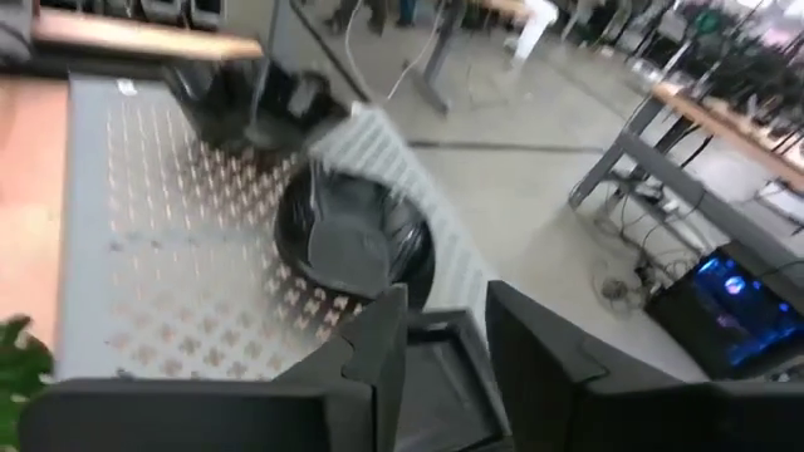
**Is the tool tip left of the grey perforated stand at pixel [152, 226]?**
no

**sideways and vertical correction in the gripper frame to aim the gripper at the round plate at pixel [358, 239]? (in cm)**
3.5 centimeters to the left; 2.6 centimeters down

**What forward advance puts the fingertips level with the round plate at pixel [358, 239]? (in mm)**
105 millimeters

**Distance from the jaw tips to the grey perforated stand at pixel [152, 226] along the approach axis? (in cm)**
9.4 centimeters

